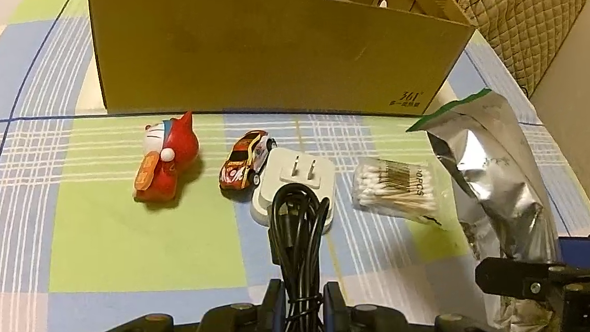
[request] Who's farther from the camera here, the brown cardboard box @ (205, 17) or the silver foil bag @ (475, 135)?
[reply] The brown cardboard box.
[request] So how long's the red figurine @ (170, 142)? Roughly is fine. Spell it out.
[reply] Six centimetres.
[request] Judging from the image, how far is the red figurine @ (170, 142) from the brown cardboard box @ (205, 17)? Roughly is fine. Spell it out.
[reply] Ten centimetres.
